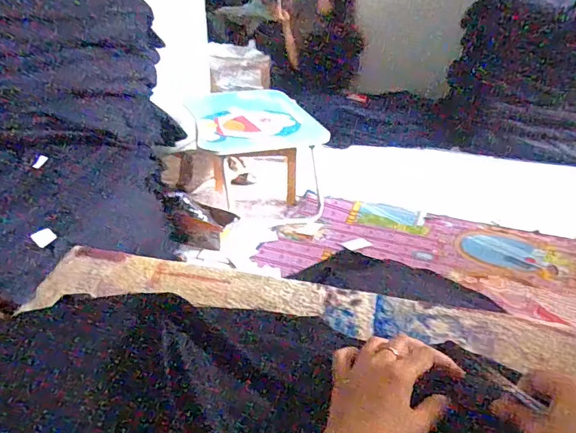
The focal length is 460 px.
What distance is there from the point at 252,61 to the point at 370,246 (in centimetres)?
117.7

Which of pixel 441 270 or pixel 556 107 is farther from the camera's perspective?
pixel 556 107

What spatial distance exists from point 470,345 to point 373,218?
93.4 centimetres

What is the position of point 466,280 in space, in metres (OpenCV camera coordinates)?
(0.445, 0.160, 1.138)

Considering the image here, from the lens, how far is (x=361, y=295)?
53.6cm

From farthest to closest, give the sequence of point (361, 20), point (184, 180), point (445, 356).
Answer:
point (361, 20) > point (184, 180) > point (445, 356)

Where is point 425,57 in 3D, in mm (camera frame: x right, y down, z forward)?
(645, -744, 2140)

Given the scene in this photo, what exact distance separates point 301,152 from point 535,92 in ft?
3.550

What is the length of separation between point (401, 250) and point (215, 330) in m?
0.895

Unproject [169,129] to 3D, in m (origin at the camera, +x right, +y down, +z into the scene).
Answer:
(-0.293, -0.215, 1.127)

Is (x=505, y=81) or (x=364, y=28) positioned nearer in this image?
(x=505, y=81)

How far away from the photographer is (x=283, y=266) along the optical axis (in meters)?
1.202

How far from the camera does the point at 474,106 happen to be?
1.974 metres

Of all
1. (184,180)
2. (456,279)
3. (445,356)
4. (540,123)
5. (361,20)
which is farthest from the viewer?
(361,20)

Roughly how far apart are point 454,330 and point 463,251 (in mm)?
832

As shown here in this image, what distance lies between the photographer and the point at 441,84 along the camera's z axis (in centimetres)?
205.9

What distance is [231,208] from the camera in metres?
1.318

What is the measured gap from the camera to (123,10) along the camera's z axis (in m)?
0.948

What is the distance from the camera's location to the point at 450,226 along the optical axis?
1368 millimetres

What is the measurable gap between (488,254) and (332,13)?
150.1 centimetres

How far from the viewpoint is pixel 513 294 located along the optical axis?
1116 mm

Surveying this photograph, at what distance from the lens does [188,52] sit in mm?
2001

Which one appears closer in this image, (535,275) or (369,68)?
(535,275)
